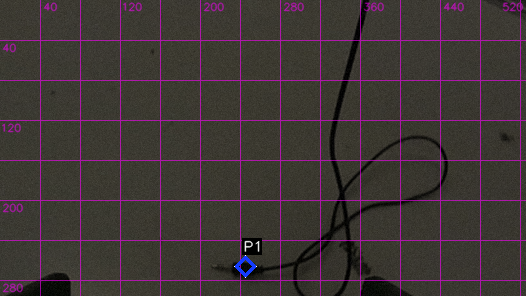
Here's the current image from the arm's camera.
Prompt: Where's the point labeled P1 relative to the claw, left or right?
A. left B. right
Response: B. right

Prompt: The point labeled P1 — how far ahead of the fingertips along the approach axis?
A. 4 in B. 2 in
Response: A. 4 in

